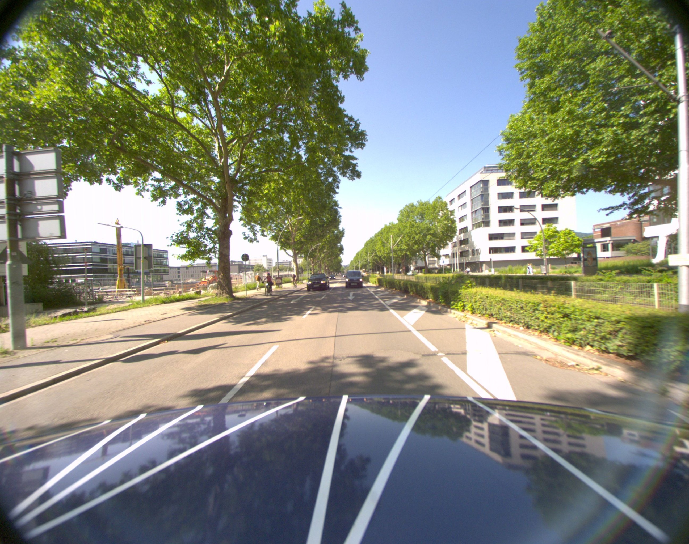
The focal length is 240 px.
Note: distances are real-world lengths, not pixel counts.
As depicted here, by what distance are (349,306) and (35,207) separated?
1035cm

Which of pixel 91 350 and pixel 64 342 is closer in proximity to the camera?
pixel 91 350

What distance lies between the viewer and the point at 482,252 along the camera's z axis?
194 feet

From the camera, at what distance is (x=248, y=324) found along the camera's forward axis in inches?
349

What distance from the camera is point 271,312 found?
1152 cm

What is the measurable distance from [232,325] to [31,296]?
17965mm

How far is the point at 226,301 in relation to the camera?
14434mm

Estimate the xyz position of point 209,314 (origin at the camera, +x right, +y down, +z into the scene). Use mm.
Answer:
(-6033, 1764, 10734)

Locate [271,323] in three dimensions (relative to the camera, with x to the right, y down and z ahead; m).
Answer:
(-2.71, 1.77, 8.87)

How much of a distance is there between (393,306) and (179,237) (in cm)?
1138

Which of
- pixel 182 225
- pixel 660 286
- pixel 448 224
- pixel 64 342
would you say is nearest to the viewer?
pixel 64 342

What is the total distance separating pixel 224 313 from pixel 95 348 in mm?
5002

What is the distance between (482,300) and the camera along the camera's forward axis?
7160mm

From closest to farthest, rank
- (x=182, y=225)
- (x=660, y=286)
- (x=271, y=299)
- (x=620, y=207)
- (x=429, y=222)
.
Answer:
(x=660, y=286)
(x=182, y=225)
(x=271, y=299)
(x=620, y=207)
(x=429, y=222)

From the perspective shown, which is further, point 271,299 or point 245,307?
point 271,299

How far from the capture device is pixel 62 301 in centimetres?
1752

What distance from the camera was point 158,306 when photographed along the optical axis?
13.7 m

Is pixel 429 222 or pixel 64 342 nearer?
pixel 64 342

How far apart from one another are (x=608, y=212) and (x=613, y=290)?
15.1 meters

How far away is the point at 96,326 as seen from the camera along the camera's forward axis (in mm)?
8674

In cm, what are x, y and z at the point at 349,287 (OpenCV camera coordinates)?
(39, 131, 2528)

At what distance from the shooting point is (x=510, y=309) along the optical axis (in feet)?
19.3

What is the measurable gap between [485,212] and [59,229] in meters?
68.3
